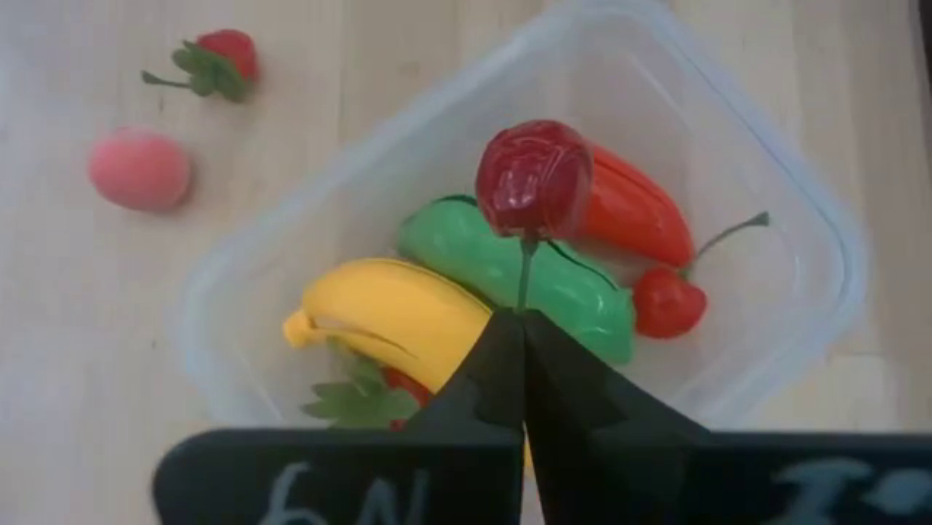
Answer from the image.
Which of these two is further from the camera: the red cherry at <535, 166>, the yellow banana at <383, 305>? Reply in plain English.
Checking the red cherry at <535, 166> against the yellow banana at <383, 305>, the farther from the camera turns out to be the yellow banana.

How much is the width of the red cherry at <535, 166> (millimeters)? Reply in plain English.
The width of the red cherry at <535, 166> is 23 mm.

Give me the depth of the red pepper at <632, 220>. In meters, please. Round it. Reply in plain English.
The camera sees the red pepper at <632, 220> at a depth of 0.16 m.

